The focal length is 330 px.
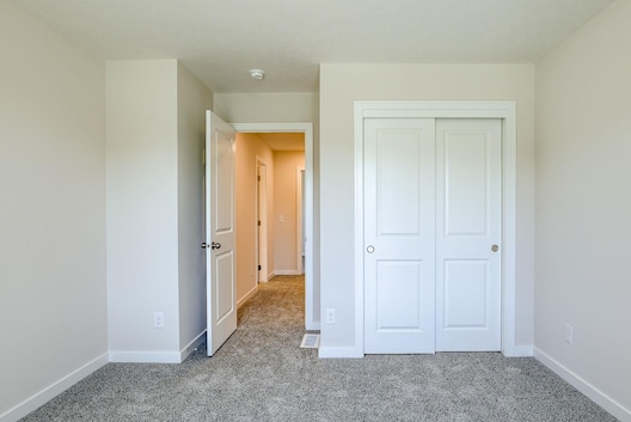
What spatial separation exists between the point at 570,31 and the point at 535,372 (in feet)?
7.98

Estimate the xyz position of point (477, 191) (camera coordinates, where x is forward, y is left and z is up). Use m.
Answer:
(2.73, -1.38, 0.16)

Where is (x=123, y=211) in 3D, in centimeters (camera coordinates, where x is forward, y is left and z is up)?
(275, 152, -1)

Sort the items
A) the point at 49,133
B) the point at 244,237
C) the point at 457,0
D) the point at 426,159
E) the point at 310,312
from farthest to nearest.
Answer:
the point at 244,237 → the point at 310,312 → the point at 426,159 → the point at 49,133 → the point at 457,0

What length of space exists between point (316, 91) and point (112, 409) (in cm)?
305

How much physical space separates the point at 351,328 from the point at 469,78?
2.29 meters

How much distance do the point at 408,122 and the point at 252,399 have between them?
2368 mm

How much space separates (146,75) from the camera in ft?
9.13

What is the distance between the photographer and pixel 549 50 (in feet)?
8.03

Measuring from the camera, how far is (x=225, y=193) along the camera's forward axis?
317 centimetres

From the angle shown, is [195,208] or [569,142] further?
[195,208]

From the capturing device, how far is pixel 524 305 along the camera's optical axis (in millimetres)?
2614

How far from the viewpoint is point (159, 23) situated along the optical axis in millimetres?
2267

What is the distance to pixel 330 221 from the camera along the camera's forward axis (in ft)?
8.99

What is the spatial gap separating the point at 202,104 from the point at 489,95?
2.56 meters

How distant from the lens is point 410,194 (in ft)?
8.95

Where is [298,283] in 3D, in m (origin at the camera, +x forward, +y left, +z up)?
(5.81, 0.29, -1.30)

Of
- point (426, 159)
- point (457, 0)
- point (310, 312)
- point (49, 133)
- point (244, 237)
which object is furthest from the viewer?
point (244, 237)

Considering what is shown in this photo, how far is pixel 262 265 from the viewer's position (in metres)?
6.07

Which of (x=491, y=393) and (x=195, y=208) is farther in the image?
(x=195, y=208)

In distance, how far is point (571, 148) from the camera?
2212 millimetres

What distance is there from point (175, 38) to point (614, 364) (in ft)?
11.5
